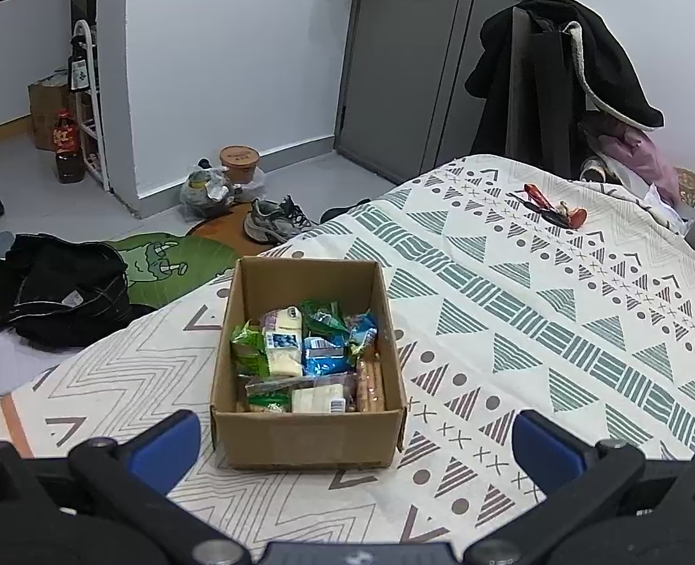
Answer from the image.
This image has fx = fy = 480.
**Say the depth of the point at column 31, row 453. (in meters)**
Approx. 0.365 meters.

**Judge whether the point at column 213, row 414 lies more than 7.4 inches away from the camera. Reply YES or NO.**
YES.

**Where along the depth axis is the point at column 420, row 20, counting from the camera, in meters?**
Approx. 1.515 meters.

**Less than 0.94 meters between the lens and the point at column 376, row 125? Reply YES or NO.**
NO.

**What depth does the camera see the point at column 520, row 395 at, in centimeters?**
Approx. 49.5 centimeters.

